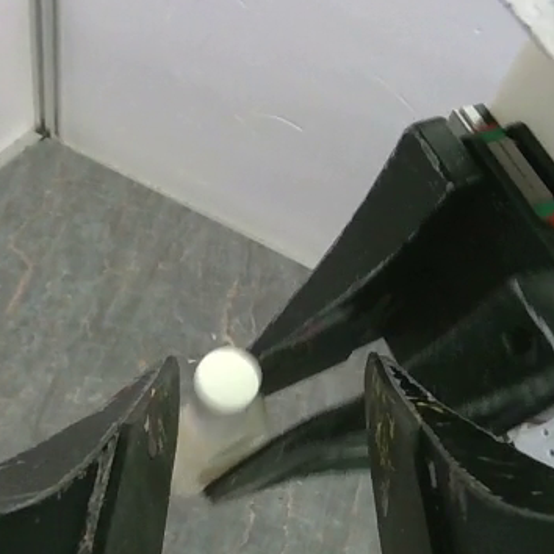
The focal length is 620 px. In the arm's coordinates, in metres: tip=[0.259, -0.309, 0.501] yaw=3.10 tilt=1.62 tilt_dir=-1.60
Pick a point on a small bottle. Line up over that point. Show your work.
Small bottle: at (224, 417)
Going straight down, the gripper lands at: (252, 425)
Offset right in the picture ≈ -0.009 m
Offset up in the picture ≈ -0.006 m
Picture right, in the arm's axes = (cos(yaw), sin(yaw)) = (cos(3.10), sin(3.10)) = (-0.999, 0.042)
Picture up, in the arm's axes = (-sin(yaw), cos(yaw)) = (-0.042, -0.999)
Move = offset right × picture right + offset up × picture up = -0.009 × (-0.999, 0.042) + (-0.006) × (-0.042, -0.999) = (0.009, 0.006) m
Target = tip + move = (0.259, -0.309) + (0.009, 0.006) = (0.268, -0.303) m
Distance to move = √(0.009² + 0.006²) = 0.011 m
Lined up to begin with (within 0.02 m)? 0.011 < 0.02, so yes
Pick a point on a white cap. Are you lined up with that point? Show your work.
White cap: at (227, 376)
Going straight down, the gripper lands at: (252, 425)
Offset right in the picture ≈ -0.011 m
Offset up in the picture ≈ -0.001 m
Picture right, in the arm's axes = (cos(yaw), sin(yaw)) = (cos(3.10), sin(3.10)) = (-0.999, 0.042)
Picture up, in the arm's axes = (-sin(yaw), cos(yaw)) = (-0.042, -0.999)
Move = offset right × picture right + offset up × picture up = -0.011 × (-0.999, 0.042) + (-0.001) × (-0.042, -0.999) = (0.011, 0.001) m
Target = tip + move = (0.259, -0.309) + (0.011, 0.001) = (0.270, -0.308) m
Distance to move = √(0.011² + 0.001²) = 0.011 m
Lined up (within 0.02 m)? 0.011 < 0.02, so yes
